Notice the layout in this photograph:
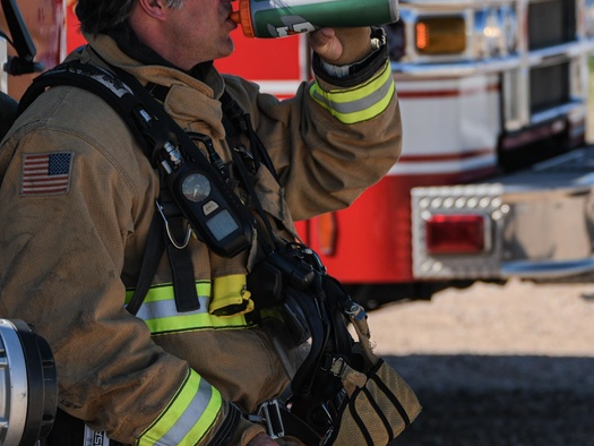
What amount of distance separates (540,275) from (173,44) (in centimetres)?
453

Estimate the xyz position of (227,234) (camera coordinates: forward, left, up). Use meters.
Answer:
(6.58, 0.13, -0.02)

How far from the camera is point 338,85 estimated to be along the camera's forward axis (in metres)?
7.32

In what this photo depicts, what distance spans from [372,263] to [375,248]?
5 centimetres

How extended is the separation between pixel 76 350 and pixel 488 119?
5.85m

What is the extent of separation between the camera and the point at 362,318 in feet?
23.4

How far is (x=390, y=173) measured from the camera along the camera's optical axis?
11.5 m

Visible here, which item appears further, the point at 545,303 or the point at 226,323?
the point at 545,303

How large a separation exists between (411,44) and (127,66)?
4732 millimetres

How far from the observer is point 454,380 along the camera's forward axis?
49.1 ft

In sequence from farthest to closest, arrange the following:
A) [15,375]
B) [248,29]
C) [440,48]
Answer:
[440,48], [248,29], [15,375]

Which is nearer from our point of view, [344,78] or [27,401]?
[27,401]

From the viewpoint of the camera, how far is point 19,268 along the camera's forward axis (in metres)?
6.35

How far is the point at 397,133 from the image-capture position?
25.1 ft

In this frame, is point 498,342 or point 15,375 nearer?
point 15,375

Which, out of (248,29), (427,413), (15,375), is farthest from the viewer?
(427,413)

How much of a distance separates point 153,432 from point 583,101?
7893 millimetres

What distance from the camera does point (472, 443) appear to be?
13.0m

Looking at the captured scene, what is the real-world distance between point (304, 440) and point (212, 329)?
12.6 inches

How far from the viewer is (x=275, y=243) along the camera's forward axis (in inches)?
274

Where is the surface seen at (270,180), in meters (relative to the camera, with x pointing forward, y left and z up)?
(7.28, 0.05, 0.09)

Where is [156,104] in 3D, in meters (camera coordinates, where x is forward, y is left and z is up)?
(6.78, 0.27, 0.23)

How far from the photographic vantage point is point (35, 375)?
5901 millimetres
